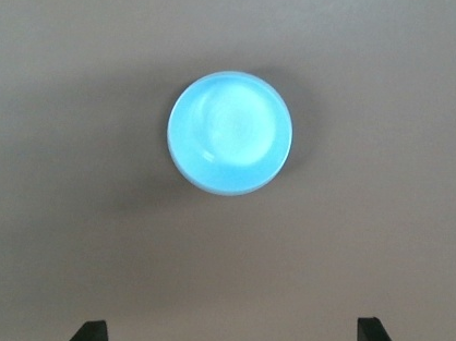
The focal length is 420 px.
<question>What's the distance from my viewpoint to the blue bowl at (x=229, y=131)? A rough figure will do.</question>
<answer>Somewhere near 18 inches.</answer>
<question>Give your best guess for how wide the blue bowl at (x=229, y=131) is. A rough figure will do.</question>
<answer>Approximately 5 inches.</answer>
